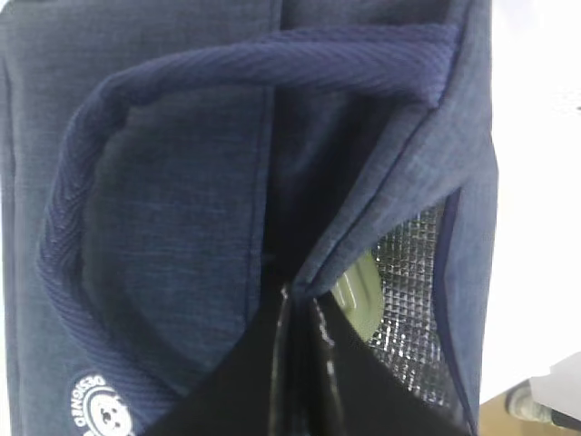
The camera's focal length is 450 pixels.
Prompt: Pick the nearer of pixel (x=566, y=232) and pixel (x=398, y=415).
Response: Pretty sure it's pixel (x=398, y=415).

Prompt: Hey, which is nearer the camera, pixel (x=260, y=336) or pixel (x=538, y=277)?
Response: Pixel (x=260, y=336), I think.

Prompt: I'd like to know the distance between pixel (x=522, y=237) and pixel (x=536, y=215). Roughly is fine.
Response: Looks like 2 centimeters.

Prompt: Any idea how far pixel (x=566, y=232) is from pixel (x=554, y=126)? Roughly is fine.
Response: Just about 8 centimeters.

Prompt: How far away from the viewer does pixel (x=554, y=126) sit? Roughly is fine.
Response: 31 centimeters.

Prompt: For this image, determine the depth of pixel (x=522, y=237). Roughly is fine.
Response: Roughly 33 centimeters.

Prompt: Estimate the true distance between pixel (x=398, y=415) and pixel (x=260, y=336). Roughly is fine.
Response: 4 centimeters or so.

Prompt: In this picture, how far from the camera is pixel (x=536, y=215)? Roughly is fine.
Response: Roughly 32 centimeters from the viewpoint.

